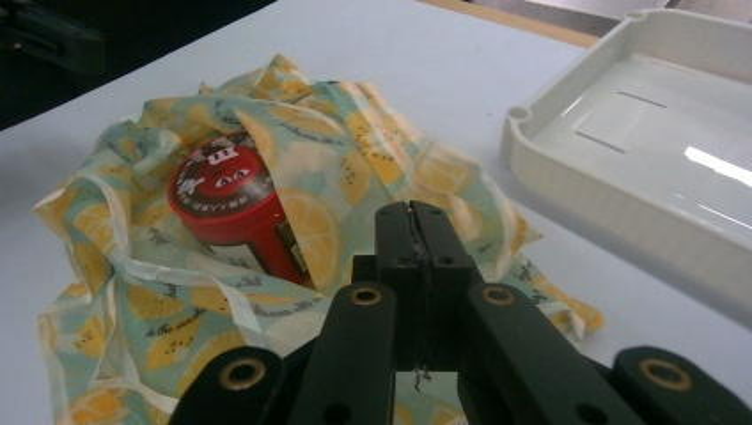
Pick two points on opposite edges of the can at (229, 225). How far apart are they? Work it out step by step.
True size ≈ 4.3 cm
Edge pixels: (201, 240), (279, 201)
Apparent size = sqrt((279 - 201)^2 + (240 - 201)^2) = 87 px
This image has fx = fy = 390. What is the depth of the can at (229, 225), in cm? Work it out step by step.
Depth = focal length * true size / apparent size = 390 * 4.3 / 87 = 19.3 cm
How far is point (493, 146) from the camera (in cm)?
28.7
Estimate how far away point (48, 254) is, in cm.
27.2
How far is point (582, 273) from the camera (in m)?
0.214
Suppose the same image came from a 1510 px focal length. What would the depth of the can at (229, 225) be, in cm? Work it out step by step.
Depth = focal length * true size / apparent size = 1510 * 4.3 / 87 = 74.6 cm
